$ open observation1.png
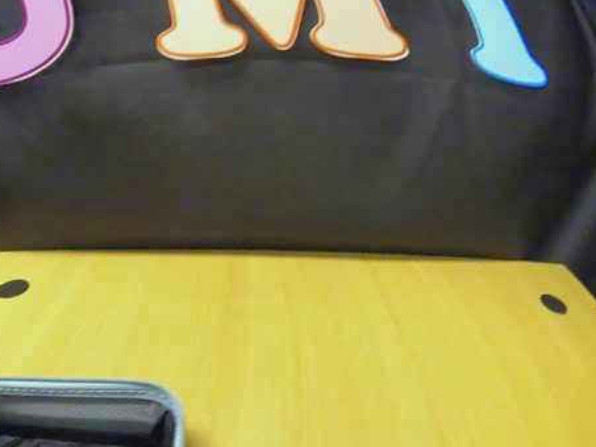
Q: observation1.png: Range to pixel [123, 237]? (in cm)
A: 61.8 centimetres
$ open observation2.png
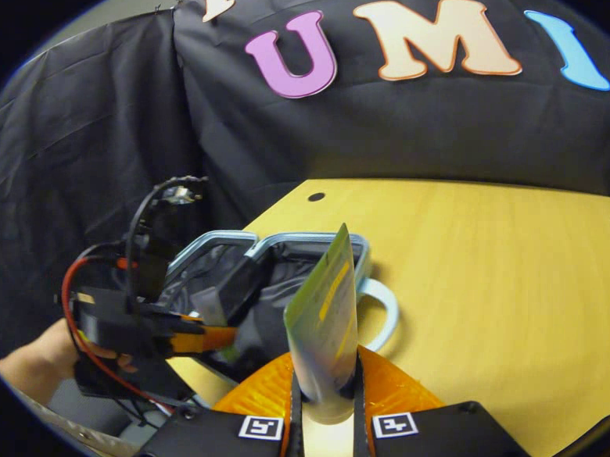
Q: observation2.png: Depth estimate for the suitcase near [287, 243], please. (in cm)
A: 50.6 centimetres
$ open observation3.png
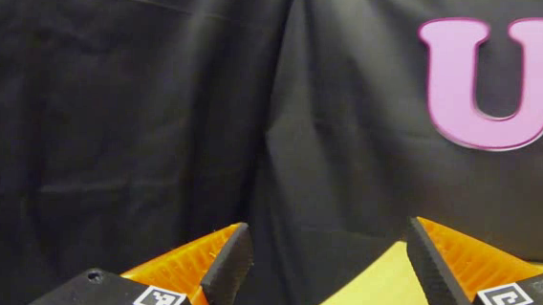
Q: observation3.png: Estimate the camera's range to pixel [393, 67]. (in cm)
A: 63.8 centimetres
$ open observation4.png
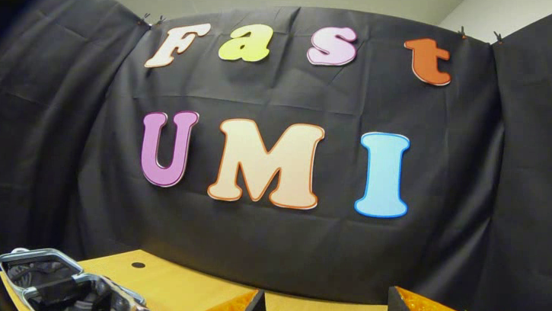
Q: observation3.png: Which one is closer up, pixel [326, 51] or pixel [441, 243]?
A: pixel [441, 243]
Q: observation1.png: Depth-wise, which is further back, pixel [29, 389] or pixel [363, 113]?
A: pixel [363, 113]
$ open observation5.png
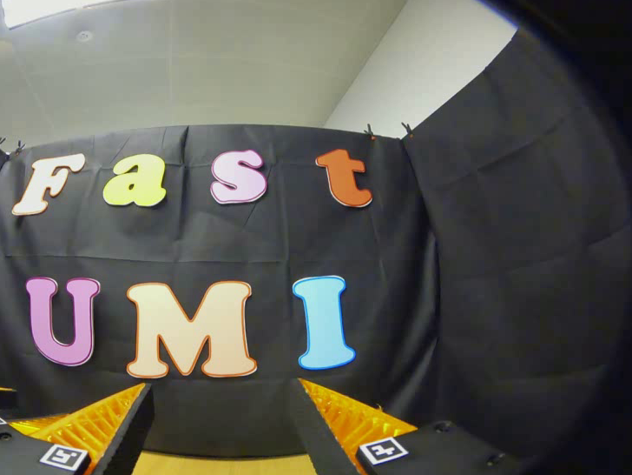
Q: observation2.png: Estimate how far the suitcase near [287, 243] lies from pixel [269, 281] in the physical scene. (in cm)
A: 9.5 centimetres
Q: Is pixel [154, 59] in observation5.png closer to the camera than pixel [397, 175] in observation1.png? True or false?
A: false
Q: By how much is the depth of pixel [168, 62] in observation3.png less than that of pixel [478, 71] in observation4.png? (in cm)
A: 16.3 centimetres
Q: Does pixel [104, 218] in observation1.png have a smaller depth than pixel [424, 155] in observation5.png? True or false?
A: true
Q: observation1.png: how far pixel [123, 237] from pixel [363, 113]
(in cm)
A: 43.7 centimetres
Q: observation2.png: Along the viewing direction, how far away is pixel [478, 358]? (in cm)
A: 22.2 centimetres
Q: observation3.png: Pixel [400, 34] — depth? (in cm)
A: 60.5 centimetres
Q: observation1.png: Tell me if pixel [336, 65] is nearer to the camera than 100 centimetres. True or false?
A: true
